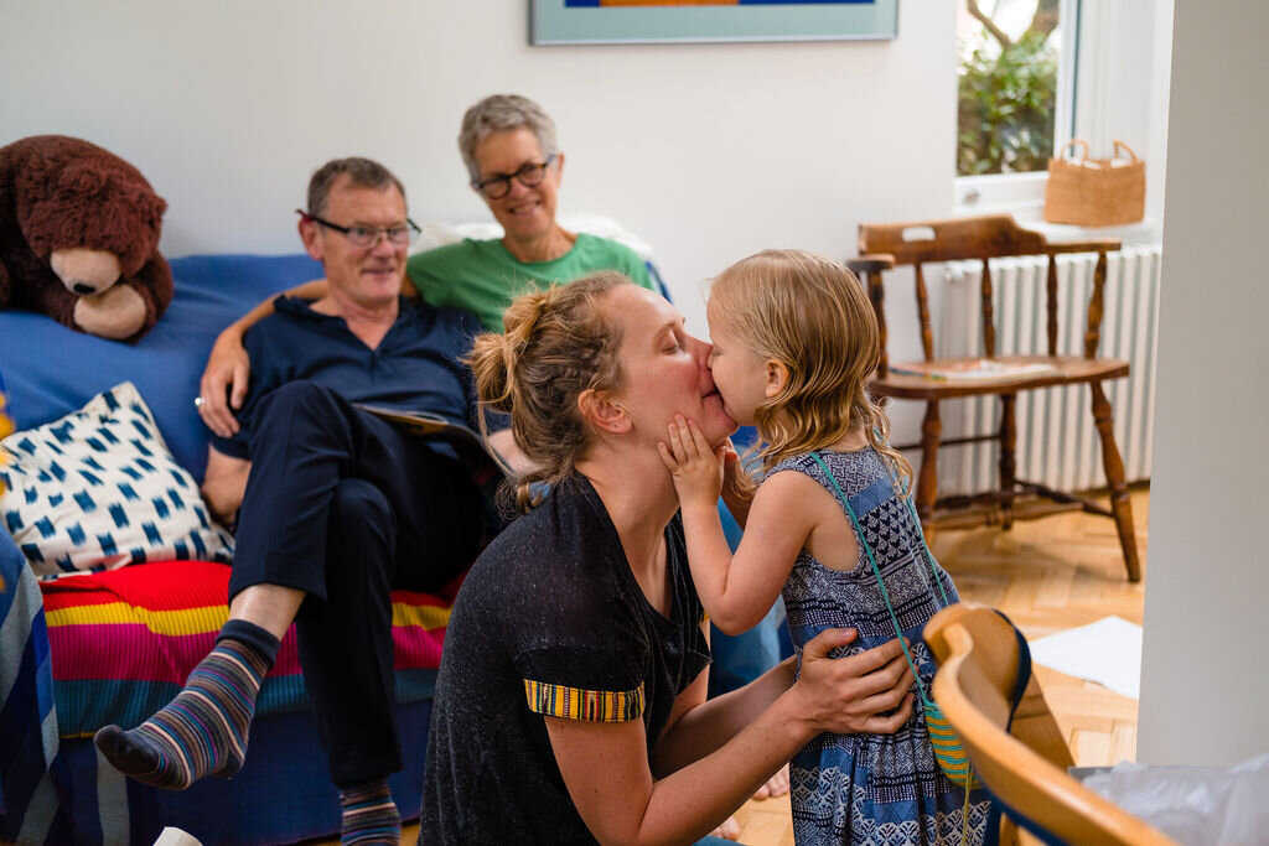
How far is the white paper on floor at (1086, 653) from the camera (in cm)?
286.1
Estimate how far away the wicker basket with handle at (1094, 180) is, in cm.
386.1
